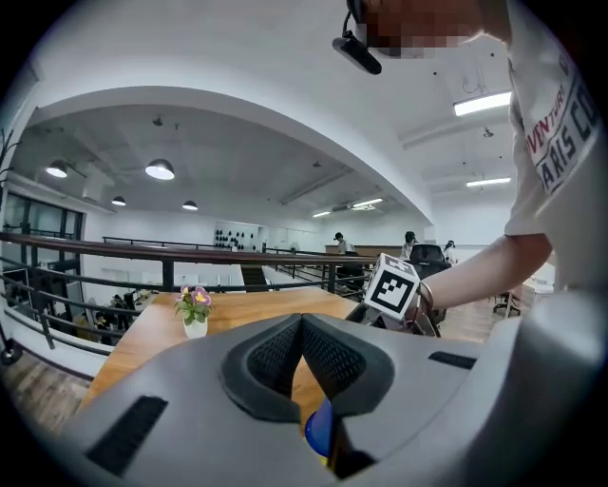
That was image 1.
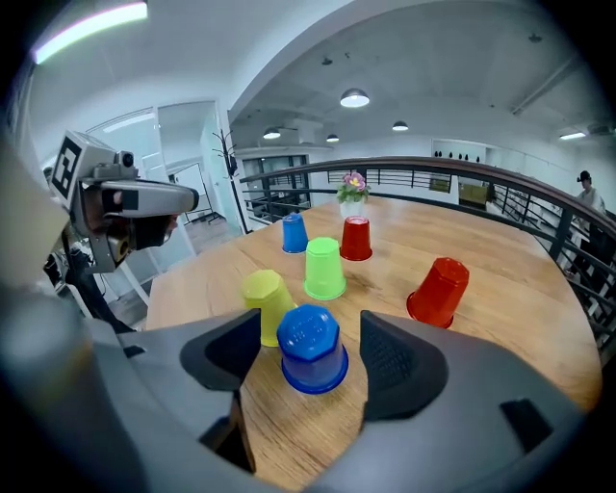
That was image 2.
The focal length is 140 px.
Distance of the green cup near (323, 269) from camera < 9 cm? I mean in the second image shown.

No

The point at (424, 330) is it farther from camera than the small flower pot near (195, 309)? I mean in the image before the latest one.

No

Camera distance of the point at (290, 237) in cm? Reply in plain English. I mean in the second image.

Along the camera's viewing axis, the point at (290, 237) is 32.9 cm out.

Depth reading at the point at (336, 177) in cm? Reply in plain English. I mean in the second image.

The distance from the camera to the point at (336, 177) is 613.5 cm.

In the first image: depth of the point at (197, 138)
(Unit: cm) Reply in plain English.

Seen from the camera, the point at (197, 138) lies at a depth of 221.5 cm.

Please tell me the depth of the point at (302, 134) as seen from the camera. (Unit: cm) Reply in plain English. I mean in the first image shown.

The point at (302, 134) has a depth from the camera of 113.0 cm.

